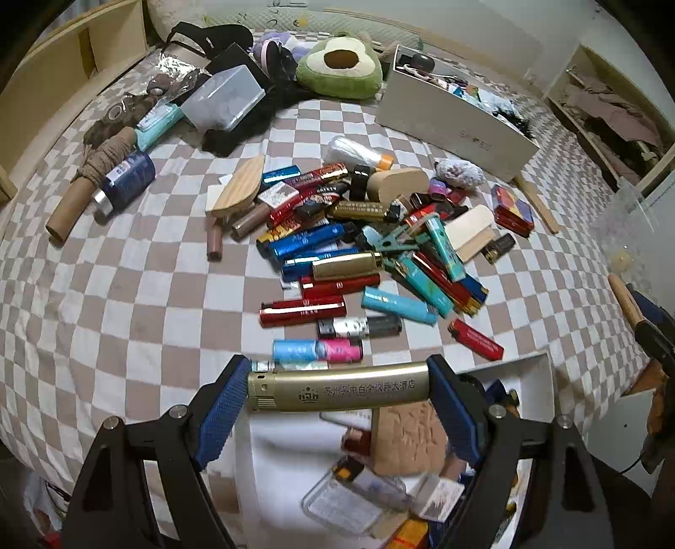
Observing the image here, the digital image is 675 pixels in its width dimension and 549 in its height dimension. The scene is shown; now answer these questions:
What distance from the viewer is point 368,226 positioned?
27.2 centimetres

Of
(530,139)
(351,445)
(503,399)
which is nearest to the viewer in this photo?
(351,445)

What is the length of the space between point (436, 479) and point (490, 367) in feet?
0.362

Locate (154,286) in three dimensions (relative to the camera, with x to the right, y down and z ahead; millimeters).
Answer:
(-181, -3, 215)

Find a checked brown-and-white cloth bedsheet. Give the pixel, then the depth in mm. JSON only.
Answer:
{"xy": [126, 295], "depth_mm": 201}

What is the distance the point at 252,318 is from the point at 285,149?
24.9 centimetres

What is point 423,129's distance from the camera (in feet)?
1.224

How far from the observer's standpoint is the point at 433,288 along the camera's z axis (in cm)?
26.2

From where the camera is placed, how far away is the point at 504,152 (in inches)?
13.97

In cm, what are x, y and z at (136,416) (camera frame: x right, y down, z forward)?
(-17.5, 11.2, 15.7)

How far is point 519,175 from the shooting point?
0.423m

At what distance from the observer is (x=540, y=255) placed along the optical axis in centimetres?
33.6

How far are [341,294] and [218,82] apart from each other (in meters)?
0.339

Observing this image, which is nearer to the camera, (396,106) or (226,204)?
(226,204)

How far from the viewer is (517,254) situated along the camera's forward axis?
324mm

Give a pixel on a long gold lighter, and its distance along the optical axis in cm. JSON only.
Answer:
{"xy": [337, 386], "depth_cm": 10.5}

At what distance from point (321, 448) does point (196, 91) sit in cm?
48.5

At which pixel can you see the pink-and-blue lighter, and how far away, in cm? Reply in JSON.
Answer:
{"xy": [317, 350], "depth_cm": 21.7}

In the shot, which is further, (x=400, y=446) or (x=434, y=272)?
(x=434, y=272)

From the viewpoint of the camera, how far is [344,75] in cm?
34.9
